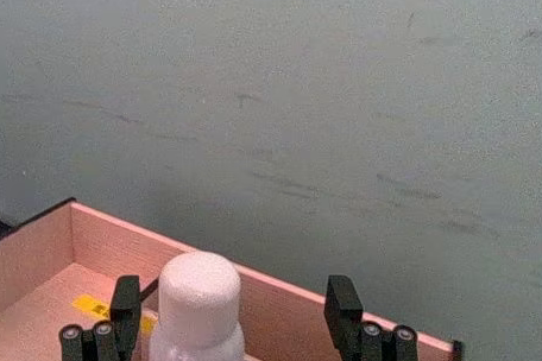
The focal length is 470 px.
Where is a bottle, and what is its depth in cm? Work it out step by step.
Location: (197, 337)
Opposite edges: (157, 324), (239, 324)
Size in pixels = 239 - 157 = 82 px
True size ≈ 3.6 cm
Depth = focal length · true size / size in pixels = 470 · 3.6 / 82 = 20.6 cm
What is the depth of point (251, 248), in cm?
39.1
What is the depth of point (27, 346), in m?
0.298
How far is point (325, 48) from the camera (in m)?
0.306
